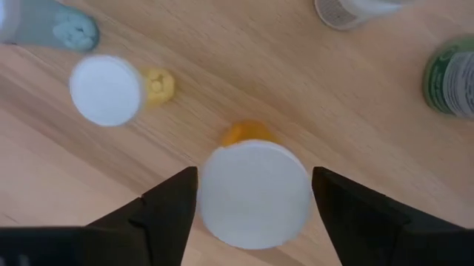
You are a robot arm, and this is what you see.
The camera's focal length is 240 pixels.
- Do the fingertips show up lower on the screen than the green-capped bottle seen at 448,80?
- Yes.
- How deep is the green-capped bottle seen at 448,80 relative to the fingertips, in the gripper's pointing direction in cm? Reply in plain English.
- Estimated 3.4 centimetres.
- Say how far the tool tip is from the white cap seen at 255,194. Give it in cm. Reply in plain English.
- approx 1.7 centimetres
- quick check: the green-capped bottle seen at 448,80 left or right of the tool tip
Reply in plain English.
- Right, I think.
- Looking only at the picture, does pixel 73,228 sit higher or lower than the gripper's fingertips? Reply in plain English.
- In the picture, pixel 73,228 appears lower than the gripper's fingertips.
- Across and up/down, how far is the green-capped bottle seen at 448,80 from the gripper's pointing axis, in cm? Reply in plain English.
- It's 10.4 centimetres right and 3.9 centimetres up.
